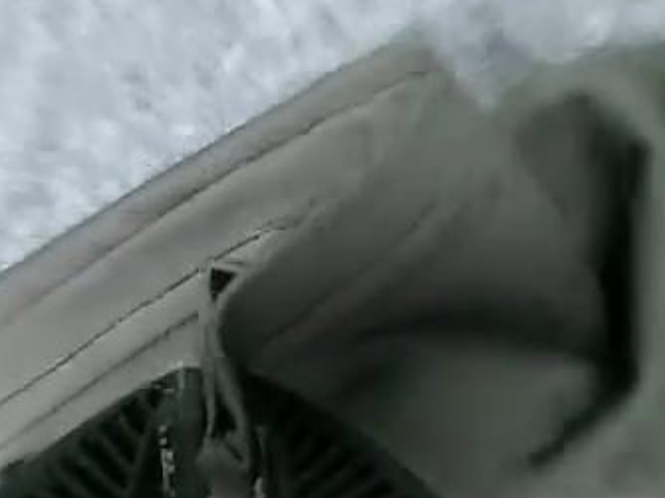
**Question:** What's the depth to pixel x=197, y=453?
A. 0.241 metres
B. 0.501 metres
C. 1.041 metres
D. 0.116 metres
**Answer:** D

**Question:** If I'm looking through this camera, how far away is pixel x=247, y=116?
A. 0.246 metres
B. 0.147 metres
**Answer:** B

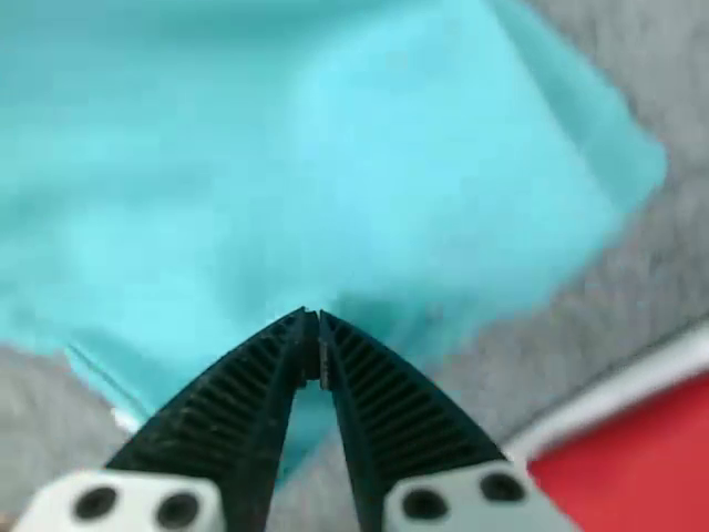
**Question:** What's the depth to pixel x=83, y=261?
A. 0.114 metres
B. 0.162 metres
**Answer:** B

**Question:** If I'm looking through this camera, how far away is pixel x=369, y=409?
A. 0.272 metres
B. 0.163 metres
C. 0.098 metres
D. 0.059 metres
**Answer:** C

